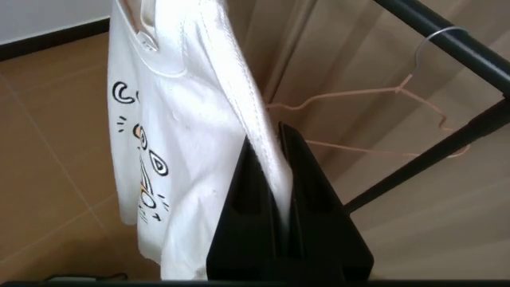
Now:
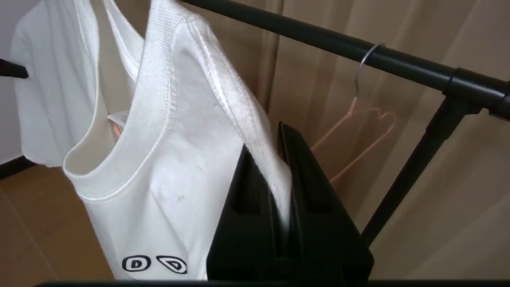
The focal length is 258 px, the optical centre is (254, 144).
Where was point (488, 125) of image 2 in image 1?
out of view
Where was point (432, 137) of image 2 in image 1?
[469, 131]
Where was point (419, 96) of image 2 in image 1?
[453, 72]
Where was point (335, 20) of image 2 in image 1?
out of view
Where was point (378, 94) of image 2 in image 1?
[413, 60]
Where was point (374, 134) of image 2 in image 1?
[393, 99]
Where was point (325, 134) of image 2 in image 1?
[343, 87]
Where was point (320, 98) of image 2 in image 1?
[351, 50]
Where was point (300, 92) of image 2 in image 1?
[331, 38]
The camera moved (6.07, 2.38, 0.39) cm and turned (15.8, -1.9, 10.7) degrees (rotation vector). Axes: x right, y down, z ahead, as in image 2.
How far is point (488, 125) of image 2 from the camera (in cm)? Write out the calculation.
Match in image 1: out of view, so can't triangulate
Estimated depth ≈ 50.6 cm
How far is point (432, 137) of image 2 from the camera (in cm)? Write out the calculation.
Match in image 1: (469, 131)
Lens distortion: small
Corrected for the turn = (469, 131) rotated by (-15.8, 1.9, -10.7) degrees = (485, 161)
Shift in x = 485 − 432 = 53 px
Pixels from centre = 485 − 254 = 231 px
Depth = (focal length × move right − pixels from centre × move ahead) ÷ shift = (258 × 6.07 − 231 × 0.39) ÷ 53 = (1566.06 − 90.09) ÷ 53 = 1475.97 ÷ 53 = 27.8 cm
